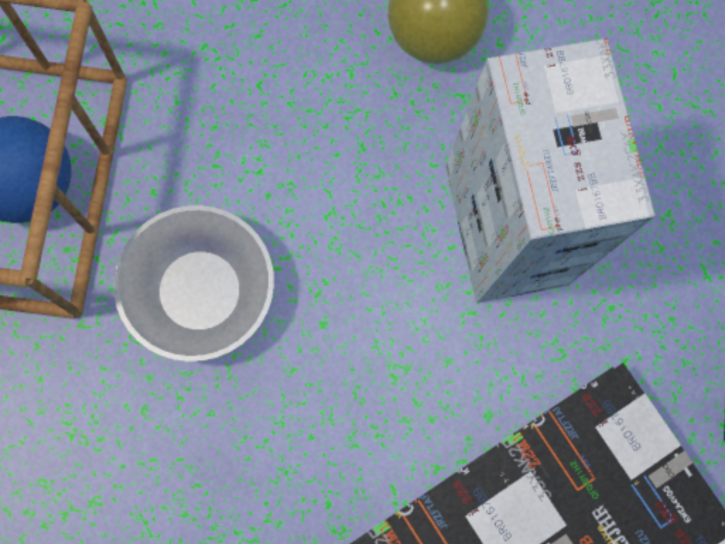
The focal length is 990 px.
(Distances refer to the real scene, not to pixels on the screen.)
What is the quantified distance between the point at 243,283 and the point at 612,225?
0.834 ft

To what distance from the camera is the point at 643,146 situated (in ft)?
2.205

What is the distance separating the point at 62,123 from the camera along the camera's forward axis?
0.542 metres

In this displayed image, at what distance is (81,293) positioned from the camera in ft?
2.057

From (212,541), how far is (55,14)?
0.367m

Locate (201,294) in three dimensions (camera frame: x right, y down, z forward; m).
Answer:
(-0.103, 0.014, 0.635)

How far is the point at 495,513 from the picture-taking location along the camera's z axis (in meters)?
0.594

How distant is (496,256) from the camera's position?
1.823ft

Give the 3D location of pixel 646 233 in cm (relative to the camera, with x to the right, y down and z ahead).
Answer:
(19.0, -2.6, 65.9)

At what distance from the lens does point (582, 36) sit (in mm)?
687

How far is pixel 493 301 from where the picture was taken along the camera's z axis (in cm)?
64.6

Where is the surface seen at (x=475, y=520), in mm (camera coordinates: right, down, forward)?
(68, 149, 593)

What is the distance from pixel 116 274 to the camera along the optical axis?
60.8 cm

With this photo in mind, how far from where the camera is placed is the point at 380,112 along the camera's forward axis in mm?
670
